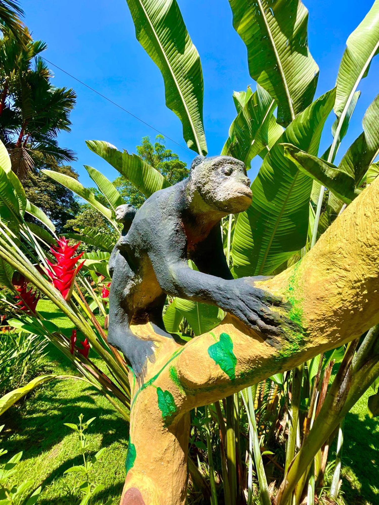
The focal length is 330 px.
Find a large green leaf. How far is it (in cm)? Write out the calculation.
Location: (280, 199)
Edges: (250, 274), (329, 91)
Size in the image = √((329 - 250)² + (274 - 91)²) = 199 px
Real size ≈ 90.0 cm
Depth = focal length × real size / size in the image = 330 × 90.0 / 199 = 149.2 cm
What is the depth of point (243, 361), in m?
0.99
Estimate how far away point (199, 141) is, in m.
2.07
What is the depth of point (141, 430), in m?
1.30
